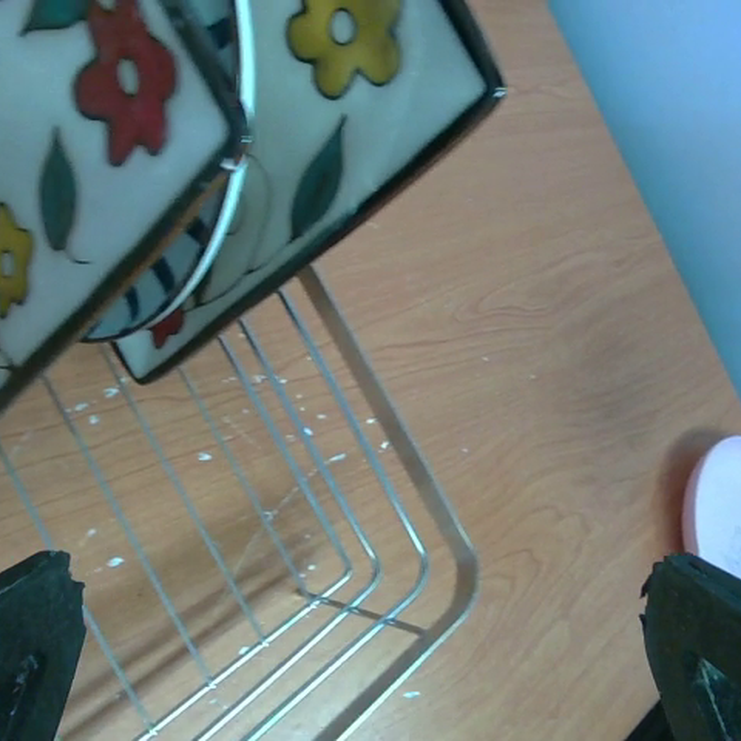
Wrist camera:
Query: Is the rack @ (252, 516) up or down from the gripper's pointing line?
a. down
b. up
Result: a.
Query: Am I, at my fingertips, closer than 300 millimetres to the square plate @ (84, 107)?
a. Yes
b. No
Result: a.
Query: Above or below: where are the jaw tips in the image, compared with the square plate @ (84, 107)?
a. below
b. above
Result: a.
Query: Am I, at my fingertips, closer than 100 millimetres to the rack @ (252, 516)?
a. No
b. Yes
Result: a.
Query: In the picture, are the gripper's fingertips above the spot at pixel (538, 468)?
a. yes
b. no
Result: b.
